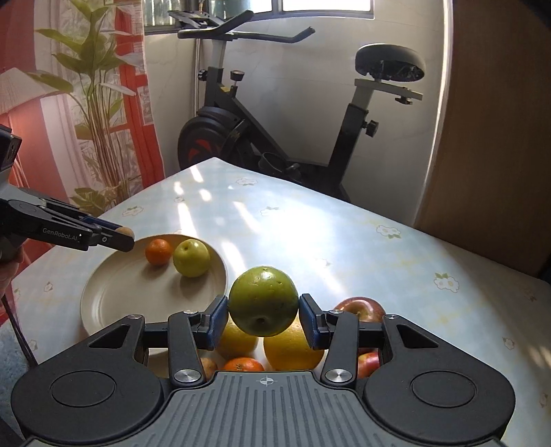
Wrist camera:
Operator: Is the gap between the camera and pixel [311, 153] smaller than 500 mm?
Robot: No
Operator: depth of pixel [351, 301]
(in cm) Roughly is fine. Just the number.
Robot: 23
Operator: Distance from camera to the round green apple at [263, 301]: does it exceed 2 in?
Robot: Yes
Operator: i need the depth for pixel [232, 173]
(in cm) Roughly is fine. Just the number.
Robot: 59
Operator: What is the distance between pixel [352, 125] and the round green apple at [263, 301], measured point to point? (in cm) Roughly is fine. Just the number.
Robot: 73
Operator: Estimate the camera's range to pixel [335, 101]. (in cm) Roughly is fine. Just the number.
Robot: 93
